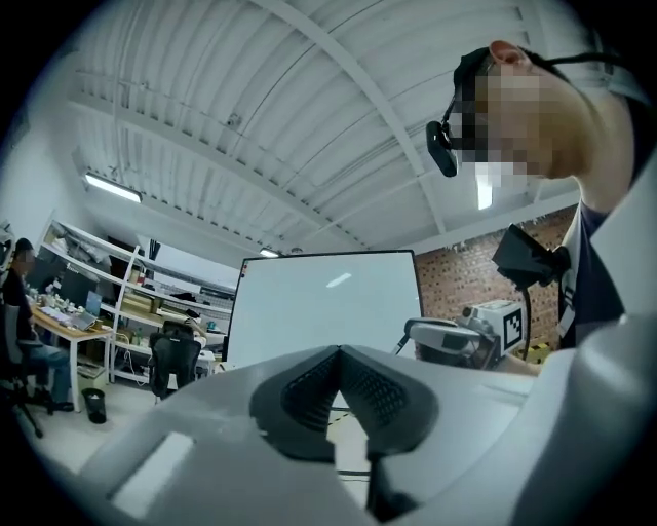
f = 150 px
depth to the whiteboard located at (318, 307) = 0.8 m
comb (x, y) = not found
